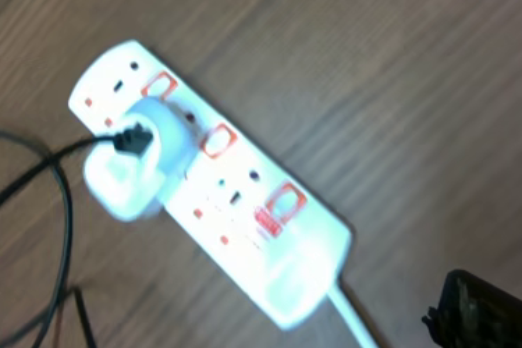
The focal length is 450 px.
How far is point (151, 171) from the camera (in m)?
0.252
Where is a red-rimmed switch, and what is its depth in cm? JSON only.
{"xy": [220, 137], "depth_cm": 27.5}
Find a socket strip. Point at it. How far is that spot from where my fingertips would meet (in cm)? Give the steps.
Where the fingertips would meet: at (220, 292), depth ≈ 9.5 cm
Socket strip: at (270, 233), depth ≈ 25.3 cm
Forward = object depth - fingertip depth = 25.3 - 9.5 = 15.8 cm
Right of the fingertips ≈ 2.8 cm
Down from the fingertips ≈ 2.5 cm
Total distance = √(forward² + right² + down²) = √(15.8² + 2.8² + 2.5²) = 16.2 cm
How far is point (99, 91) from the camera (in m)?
0.304
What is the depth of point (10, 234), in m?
0.344
